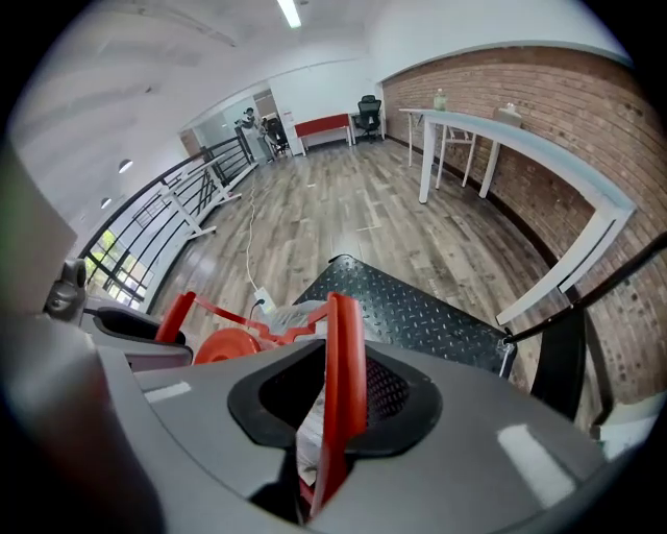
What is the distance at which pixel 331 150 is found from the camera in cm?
311.1

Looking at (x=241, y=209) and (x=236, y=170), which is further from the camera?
(x=236, y=170)

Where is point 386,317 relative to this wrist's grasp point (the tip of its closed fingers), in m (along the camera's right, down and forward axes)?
(0.195, 0.151, 0.461)

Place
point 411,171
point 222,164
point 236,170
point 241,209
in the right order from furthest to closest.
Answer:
point 236,170
point 222,164
point 241,209
point 411,171

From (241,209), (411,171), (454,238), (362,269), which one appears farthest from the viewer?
(241,209)

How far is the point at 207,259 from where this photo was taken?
1368mm

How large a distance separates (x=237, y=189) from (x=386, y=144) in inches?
129.20

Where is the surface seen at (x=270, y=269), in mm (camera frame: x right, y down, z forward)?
(-481, 38, 1085)

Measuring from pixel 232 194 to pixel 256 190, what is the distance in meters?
0.70

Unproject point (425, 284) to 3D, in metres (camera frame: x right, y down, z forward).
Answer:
(0.487, 0.109, 0.789)

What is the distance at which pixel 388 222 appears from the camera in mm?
1160

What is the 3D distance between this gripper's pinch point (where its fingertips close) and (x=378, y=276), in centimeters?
61.1

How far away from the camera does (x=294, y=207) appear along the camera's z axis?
161.1 cm

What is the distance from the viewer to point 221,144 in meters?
2.47

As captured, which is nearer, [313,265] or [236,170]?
[313,265]

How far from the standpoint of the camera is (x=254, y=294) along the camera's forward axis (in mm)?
941

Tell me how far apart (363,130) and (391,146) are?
1326 millimetres

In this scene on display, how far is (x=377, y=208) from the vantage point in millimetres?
1306

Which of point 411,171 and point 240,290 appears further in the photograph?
point 411,171

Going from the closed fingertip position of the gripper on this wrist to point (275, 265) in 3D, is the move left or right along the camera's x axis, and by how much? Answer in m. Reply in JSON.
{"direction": "left", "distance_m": 0.441}

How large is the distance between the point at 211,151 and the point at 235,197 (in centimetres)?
140.0

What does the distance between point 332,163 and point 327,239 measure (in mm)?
1979

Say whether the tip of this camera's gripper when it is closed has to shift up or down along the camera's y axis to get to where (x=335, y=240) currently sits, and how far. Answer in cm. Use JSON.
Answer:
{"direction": "up", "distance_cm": 23.0}

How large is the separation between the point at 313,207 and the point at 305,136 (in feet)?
9.18

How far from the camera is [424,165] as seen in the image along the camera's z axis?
3.295 feet

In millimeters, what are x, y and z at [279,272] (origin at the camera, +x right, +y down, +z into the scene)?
(-394, 58, 1047)

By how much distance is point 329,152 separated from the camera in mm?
2983
